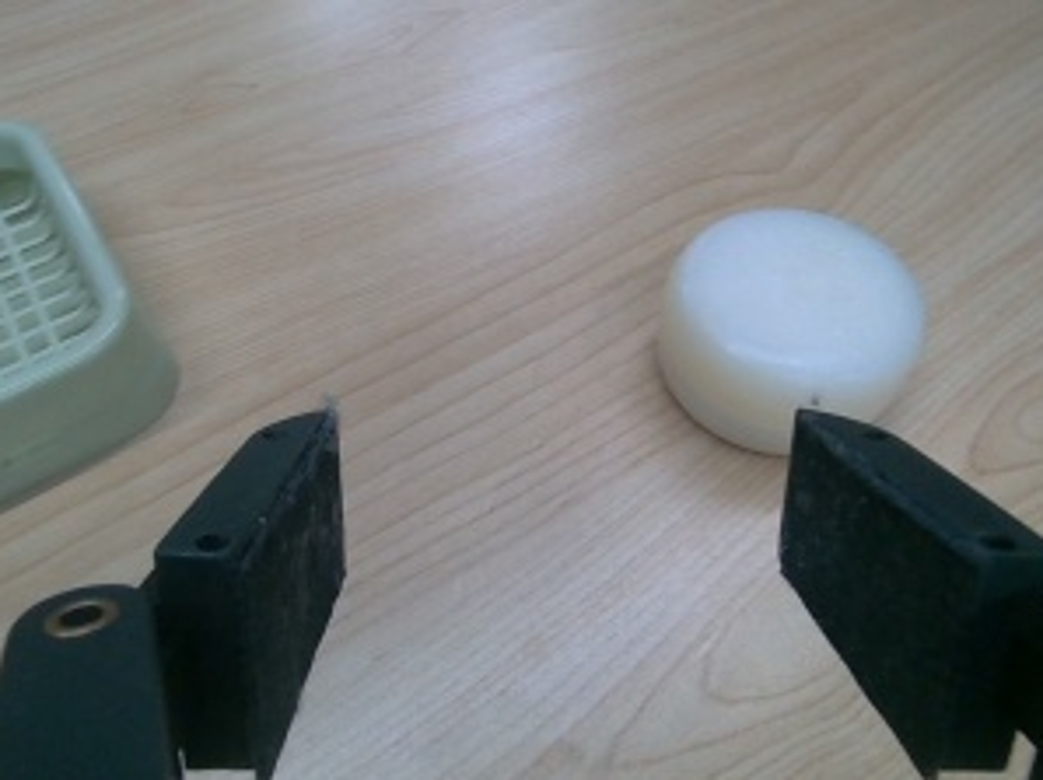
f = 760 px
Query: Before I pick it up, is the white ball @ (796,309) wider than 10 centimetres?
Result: no
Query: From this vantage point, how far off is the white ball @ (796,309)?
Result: I'd estimate 18.9 centimetres.
